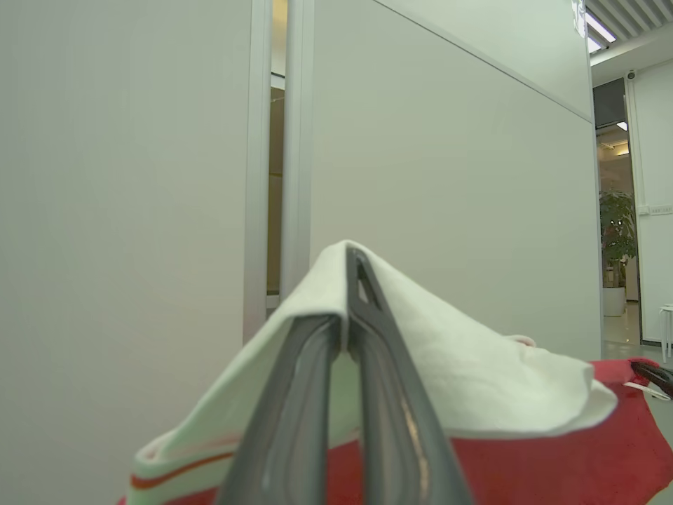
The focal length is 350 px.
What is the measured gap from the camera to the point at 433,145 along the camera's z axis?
2.113 feet

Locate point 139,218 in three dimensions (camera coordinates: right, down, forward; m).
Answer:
(-0.224, -0.039, 0.383)

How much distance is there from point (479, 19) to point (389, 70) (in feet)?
1.06

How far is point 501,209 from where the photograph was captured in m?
0.75

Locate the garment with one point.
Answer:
[585,456]

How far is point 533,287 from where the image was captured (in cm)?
80.0

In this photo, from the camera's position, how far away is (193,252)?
0.41 meters

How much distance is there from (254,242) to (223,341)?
132 millimetres

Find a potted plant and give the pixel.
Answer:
(616, 235)

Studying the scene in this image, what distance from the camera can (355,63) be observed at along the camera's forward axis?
553mm

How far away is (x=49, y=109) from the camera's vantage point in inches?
13.34

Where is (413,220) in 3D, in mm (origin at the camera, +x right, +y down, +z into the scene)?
(136, -57, 603)

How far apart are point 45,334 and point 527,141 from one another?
3.170 feet

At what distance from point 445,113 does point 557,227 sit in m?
0.46

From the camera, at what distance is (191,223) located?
41.2 centimetres

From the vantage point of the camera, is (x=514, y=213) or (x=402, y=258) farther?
(x=514, y=213)

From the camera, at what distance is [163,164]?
0.40m

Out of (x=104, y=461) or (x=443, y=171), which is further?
(x=443, y=171)

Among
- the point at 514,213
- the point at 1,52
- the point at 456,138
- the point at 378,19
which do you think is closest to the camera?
the point at 1,52
